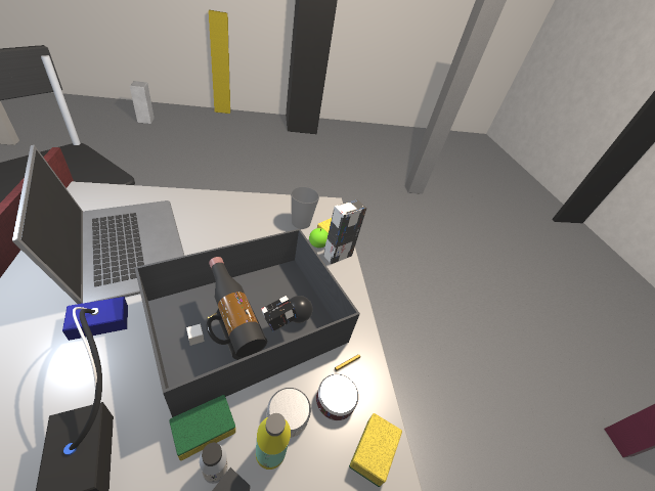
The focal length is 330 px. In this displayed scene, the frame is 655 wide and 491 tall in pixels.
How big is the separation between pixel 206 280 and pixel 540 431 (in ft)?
4.792

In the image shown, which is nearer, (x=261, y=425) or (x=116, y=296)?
(x=261, y=425)

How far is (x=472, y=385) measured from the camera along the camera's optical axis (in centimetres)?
147.5

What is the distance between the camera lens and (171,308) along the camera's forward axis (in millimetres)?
799

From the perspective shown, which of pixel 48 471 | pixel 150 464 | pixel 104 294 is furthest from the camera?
pixel 104 294

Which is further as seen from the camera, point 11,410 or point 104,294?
point 104,294

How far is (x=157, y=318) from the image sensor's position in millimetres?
773

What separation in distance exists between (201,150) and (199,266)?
1962 millimetres

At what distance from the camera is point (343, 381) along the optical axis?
2.315 feet

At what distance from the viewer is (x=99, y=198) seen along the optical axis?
1036 mm

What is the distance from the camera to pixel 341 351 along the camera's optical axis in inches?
31.28

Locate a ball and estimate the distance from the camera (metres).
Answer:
(302, 308), 0.787 metres

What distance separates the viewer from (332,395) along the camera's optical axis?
68.0 centimetres

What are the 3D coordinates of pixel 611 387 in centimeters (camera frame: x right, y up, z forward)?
(134.9, -67.3, 158.9)

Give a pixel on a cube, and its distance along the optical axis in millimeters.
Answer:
(194, 335), 727 millimeters

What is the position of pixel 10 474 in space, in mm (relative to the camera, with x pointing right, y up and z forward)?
(-508, -367, 537)

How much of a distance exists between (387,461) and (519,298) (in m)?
1.658

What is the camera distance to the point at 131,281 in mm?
823

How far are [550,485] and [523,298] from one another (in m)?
0.960

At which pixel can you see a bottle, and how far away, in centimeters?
[213, 462], 51.6 centimeters
